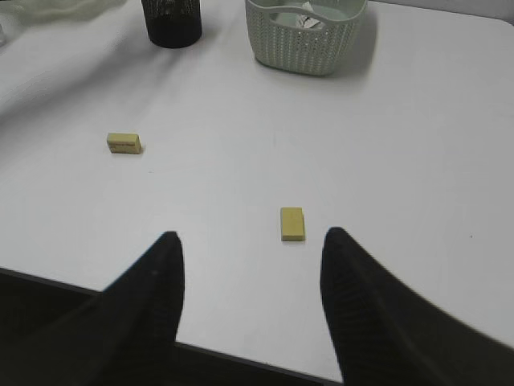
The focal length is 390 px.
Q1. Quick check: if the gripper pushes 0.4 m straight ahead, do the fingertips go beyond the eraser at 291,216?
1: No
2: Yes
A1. 2

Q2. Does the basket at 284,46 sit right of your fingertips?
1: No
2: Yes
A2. 2

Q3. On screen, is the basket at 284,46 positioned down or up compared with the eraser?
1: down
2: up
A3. 2

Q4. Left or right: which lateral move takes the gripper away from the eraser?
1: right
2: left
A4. 2

